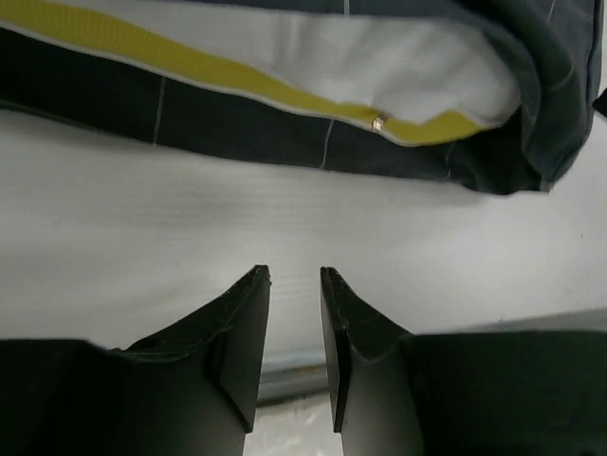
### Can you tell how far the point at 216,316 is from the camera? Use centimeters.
9.2

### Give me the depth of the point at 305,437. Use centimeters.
23.5

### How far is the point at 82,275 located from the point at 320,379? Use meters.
0.148

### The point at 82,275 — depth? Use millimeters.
168

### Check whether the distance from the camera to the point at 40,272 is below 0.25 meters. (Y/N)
Y

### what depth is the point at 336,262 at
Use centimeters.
22.7

